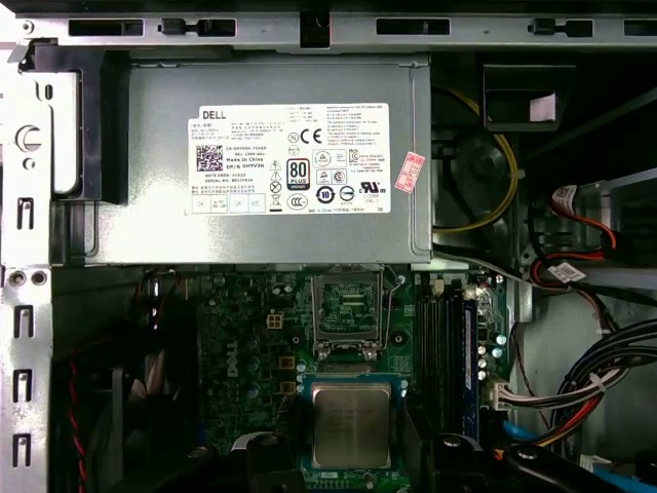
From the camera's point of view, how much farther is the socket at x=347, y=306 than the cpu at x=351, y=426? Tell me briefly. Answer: About 146 millimetres further away.
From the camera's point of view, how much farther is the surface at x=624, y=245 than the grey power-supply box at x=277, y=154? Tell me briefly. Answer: About 66 millimetres further away.
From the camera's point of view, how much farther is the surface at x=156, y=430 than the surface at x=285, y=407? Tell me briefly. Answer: About 41 millimetres further away.
